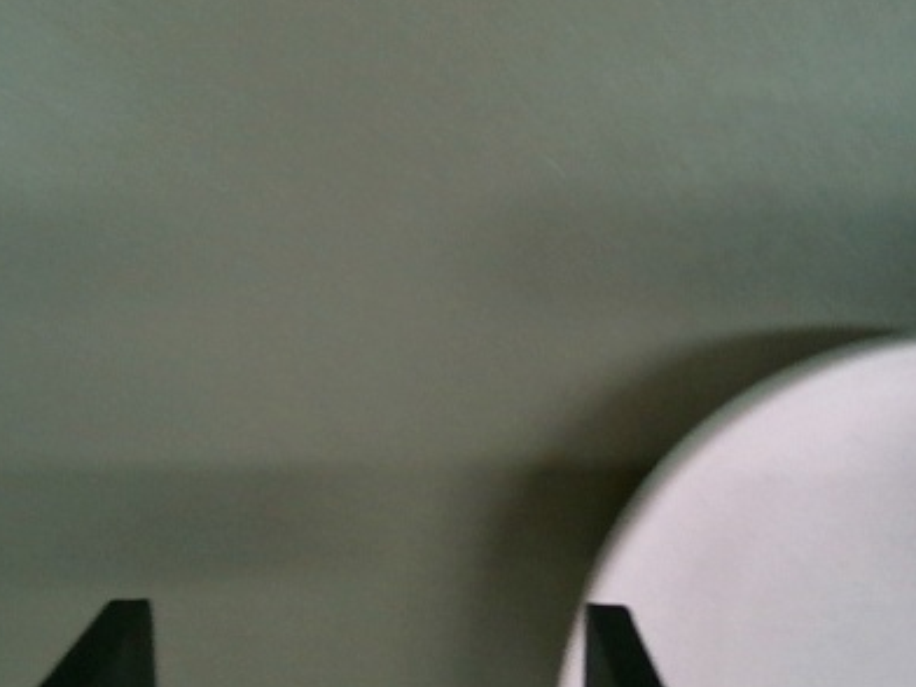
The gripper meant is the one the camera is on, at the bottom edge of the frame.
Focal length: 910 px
<question>What is the fingertip distance to the pink plate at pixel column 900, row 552?</question>
<answer>179 mm</answer>
